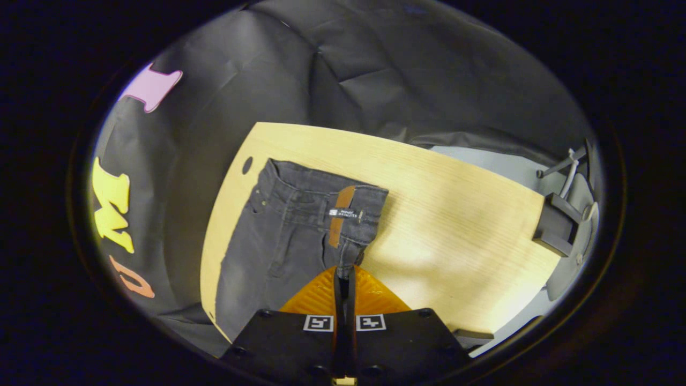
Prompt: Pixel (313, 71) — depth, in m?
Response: Estimated at 0.506 m.

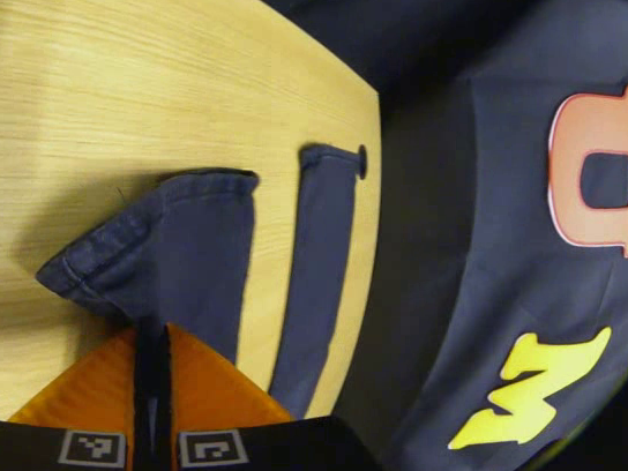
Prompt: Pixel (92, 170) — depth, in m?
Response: Estimated at 0.143 m.

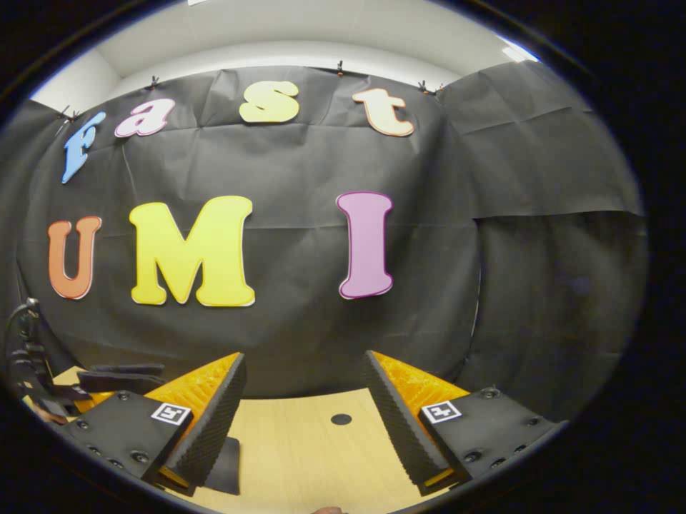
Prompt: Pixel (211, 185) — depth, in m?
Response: Estimated at 0.543 m.

